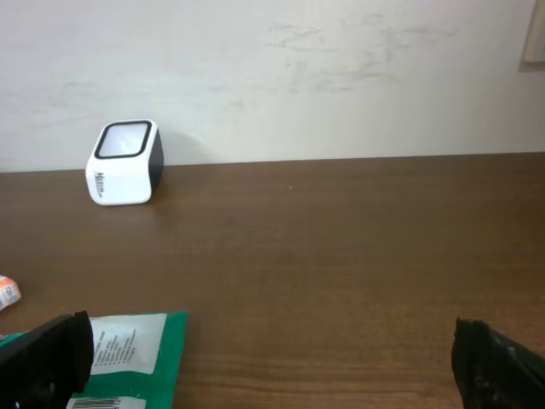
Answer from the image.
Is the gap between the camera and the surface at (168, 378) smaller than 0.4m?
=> yes
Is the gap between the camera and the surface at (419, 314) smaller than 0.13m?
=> no
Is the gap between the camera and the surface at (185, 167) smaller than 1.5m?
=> yes
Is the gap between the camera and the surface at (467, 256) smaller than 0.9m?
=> yes
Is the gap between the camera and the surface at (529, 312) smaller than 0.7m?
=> yes
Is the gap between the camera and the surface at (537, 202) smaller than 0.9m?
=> yes
